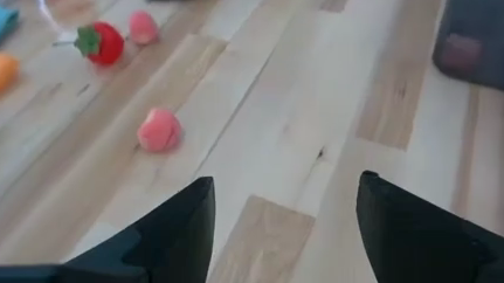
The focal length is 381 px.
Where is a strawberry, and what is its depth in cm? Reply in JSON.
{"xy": [103, 42], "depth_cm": 33.7}
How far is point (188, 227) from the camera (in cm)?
7.7
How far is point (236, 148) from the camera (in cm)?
29.0
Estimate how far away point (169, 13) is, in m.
0.414
